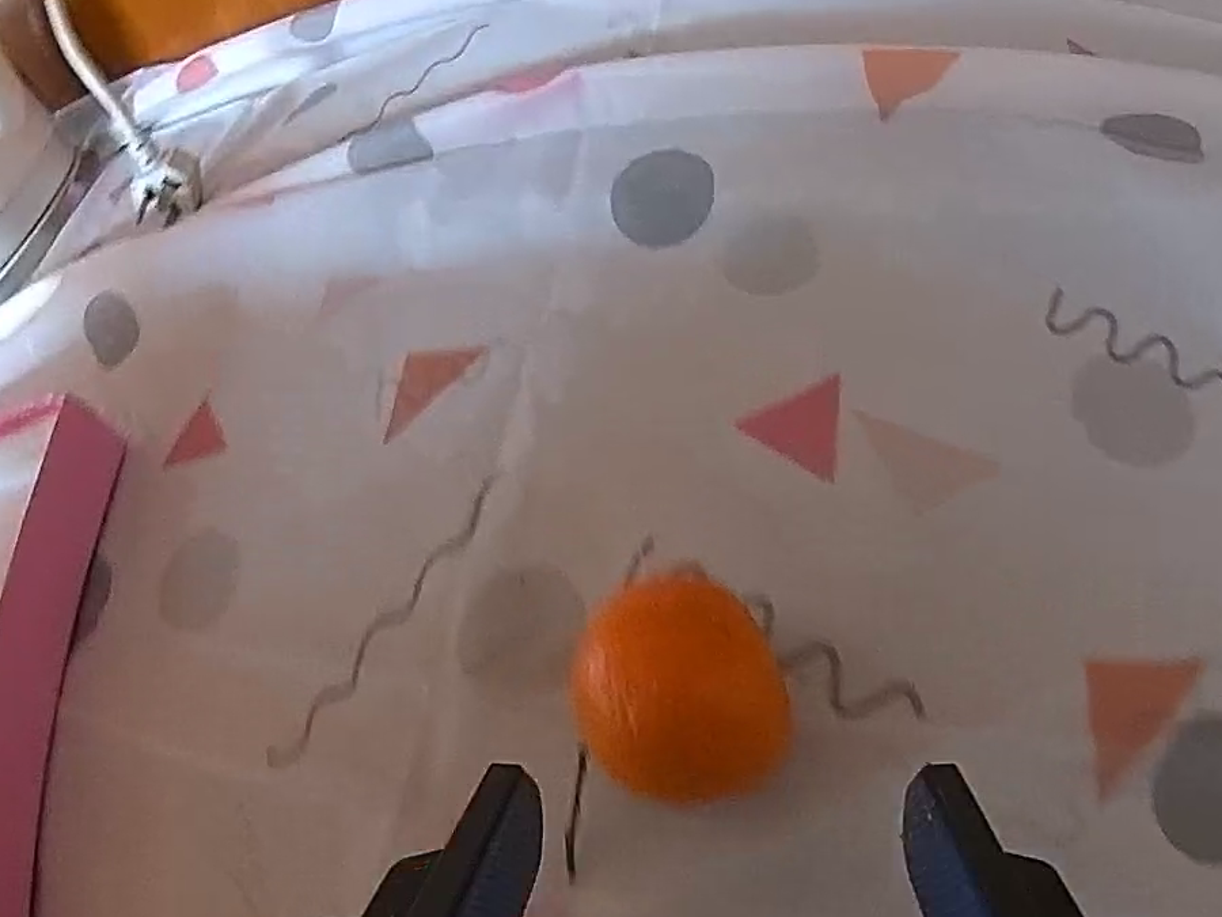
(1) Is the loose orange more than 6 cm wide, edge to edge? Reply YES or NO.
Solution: NO
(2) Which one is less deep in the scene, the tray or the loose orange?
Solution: loose orange
